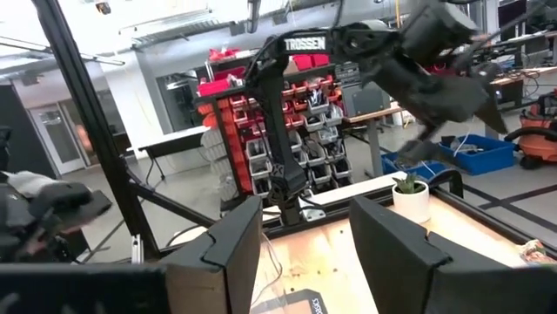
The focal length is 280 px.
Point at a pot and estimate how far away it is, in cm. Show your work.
Position in the image: (411, 200)
Edges: (393, 199), (428, 198)
Span in the image = sqrt((428 - 393)^2 + (199 - 198)^2) = 35 px
Physical span: about 7.3 cm
Depth = focal length * physical span / span in the image = 280 * 7.3 / 35 = 58.4 cm
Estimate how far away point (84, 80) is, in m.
0.577
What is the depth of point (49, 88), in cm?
435.1
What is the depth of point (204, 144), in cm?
267.9
